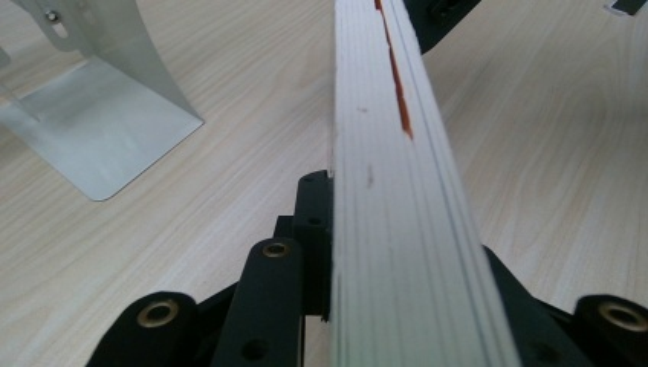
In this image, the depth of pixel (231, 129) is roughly 23.0 centimetres.
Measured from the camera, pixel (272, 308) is 6.4 centimetres away.
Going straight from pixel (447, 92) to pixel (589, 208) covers 11.9 centimetres.
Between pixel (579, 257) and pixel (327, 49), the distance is 23.0 centimetres.
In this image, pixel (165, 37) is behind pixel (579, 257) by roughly 12.0 centimetres.
